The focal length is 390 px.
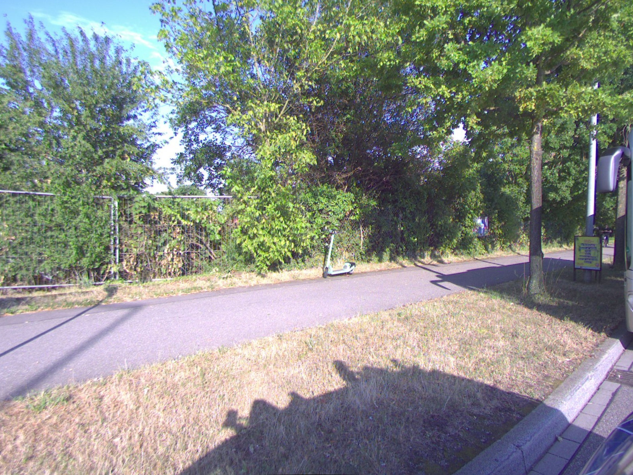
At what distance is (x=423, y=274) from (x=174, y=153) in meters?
8.06

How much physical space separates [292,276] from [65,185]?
16.6 feet

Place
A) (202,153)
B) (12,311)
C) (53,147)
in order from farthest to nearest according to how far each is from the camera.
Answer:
1. (202,153)
2. (53,147)
3. (12,311)

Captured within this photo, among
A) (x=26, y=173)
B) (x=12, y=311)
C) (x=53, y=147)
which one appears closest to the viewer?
(x=12, y=311)

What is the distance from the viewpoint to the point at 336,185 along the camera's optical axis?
37.4 feet

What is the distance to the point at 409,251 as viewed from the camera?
44.8 feet

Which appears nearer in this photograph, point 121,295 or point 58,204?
point 121,295

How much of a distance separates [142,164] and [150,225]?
1.43 m

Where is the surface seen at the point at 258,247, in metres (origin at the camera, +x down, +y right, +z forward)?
(0.21, -1.28, 8.73)

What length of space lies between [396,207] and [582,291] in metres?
5.96

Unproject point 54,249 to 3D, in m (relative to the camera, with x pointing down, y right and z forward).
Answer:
(0.24, -5.25, 7.82)

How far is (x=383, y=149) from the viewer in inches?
437

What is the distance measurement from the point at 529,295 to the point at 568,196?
307 inches

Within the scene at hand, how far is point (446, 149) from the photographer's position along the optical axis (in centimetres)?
1471

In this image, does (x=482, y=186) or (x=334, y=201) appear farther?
(x=482, y=186)

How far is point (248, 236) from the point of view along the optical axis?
352 inches

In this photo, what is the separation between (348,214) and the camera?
1194cm

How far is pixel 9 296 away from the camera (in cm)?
690

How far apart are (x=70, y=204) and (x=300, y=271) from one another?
5071 mm

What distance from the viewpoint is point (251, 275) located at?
8784mm

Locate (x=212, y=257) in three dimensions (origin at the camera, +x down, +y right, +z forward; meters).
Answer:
(0.49, -2.58, 9.72)

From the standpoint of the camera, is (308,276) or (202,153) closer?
(308,276)

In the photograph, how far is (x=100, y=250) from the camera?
8297 millimetres
